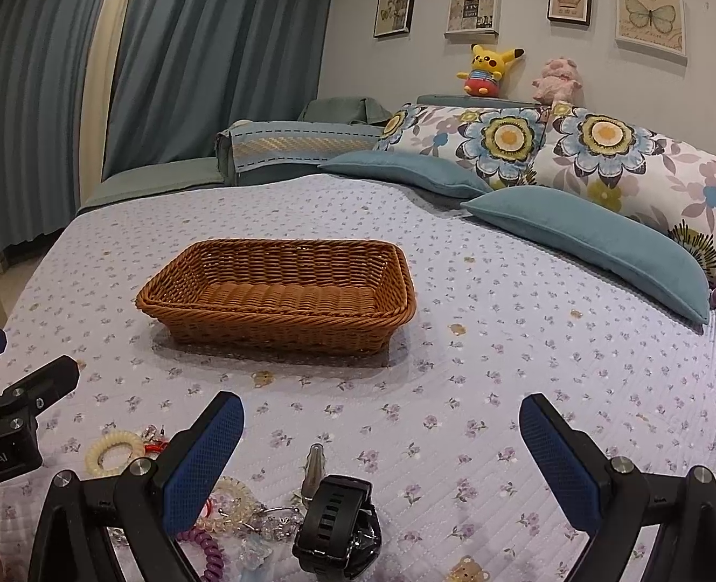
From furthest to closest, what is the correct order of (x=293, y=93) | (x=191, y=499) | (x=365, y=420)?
1. (x=293, y=93)
2. (x=365, y=420)
3. (x=191, y=499)

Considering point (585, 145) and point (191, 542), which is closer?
point (191, 542)

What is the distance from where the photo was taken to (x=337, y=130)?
132.4 cm

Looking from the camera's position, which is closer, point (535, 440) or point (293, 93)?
point (535, 440)

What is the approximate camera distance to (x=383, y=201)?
2.846ft

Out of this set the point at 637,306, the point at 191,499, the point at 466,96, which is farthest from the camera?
the point at 466,96

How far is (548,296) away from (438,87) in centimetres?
136.8

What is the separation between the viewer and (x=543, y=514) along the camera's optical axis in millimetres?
160

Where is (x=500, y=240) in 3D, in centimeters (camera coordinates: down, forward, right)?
(-11.1, 66.7, 30.8)

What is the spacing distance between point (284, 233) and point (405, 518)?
0.557 m

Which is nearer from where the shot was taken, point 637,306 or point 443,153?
point 637,306

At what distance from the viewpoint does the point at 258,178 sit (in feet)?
3.812

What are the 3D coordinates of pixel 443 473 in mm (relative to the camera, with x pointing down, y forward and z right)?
(129, 203, 58)

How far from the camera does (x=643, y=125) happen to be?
688 mm

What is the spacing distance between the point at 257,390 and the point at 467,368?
203 mm

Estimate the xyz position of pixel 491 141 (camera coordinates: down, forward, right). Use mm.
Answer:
(-484, 923, 416)

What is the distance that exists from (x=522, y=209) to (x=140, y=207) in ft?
3.362

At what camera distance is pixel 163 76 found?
157.2 centimetres

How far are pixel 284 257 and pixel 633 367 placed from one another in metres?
0.496

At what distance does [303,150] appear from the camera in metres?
1.222

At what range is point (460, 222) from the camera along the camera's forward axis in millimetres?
769

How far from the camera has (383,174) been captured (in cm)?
98.7

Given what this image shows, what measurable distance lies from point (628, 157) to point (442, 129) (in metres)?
0.645
